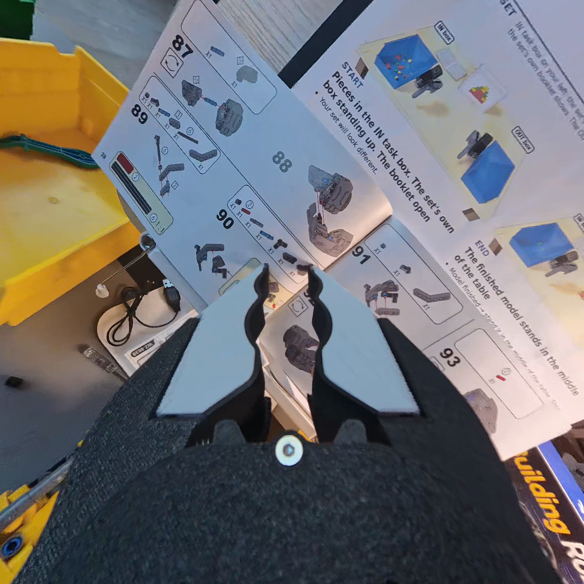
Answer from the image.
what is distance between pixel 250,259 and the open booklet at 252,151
roughly 6.4 centimeters
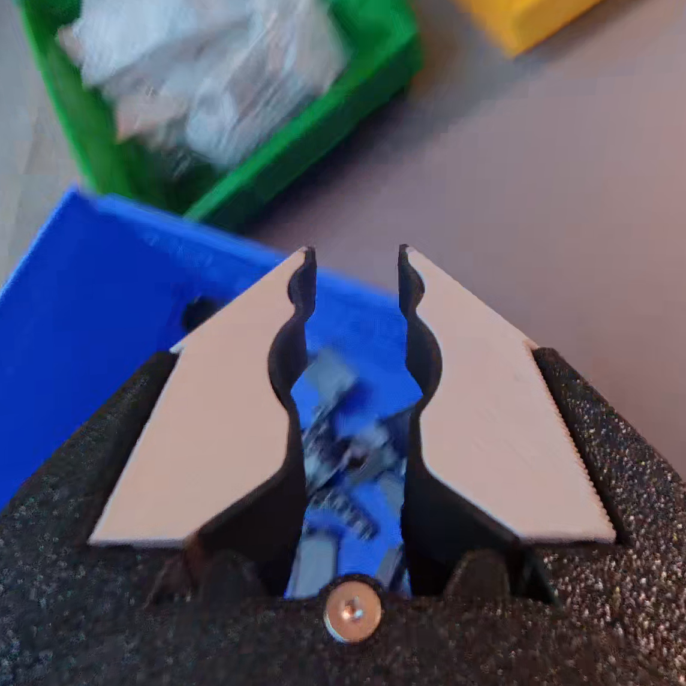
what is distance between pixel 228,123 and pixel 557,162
roughly 19.6 centimeters
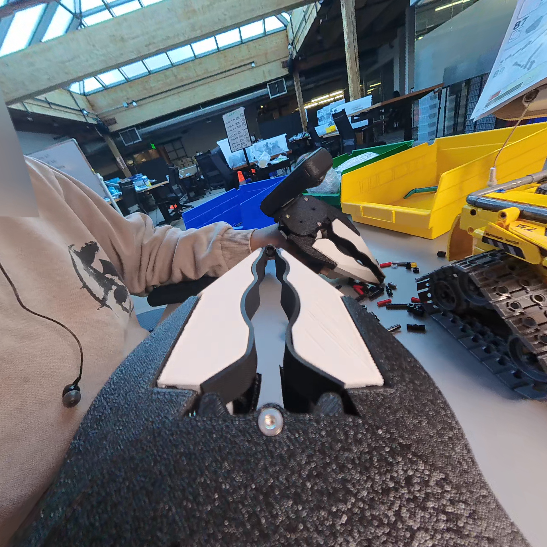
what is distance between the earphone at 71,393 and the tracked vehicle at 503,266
roughly 36.4 centimeters
